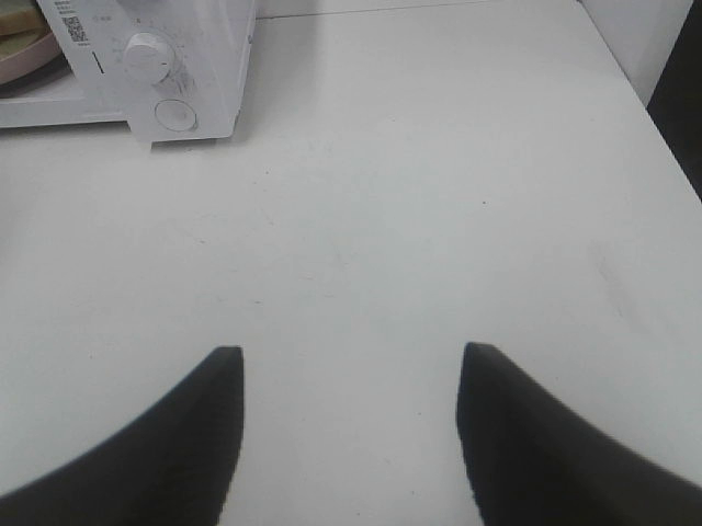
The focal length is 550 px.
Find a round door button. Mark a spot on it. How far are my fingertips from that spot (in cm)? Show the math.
Where the fingertips would meet: pixel (352, 385), depth ≈ 12.0 cm
Round door button: pixel (149, 57), depth ≈ 43.5 cm
Forward = object depth − fingertip depth = 43.5 − 12.0 = 31.5 cm
Right of the fingertips ≈ -15.9 cm
Down from the fingertips ≈ -17.7 cm
Distance = √(forward² + right² + down²) = √(31.5² + (-15.9)² + (-17.7)²) = 39.5 cm
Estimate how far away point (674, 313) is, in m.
0.40
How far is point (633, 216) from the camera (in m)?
0.46
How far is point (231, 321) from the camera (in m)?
0.41
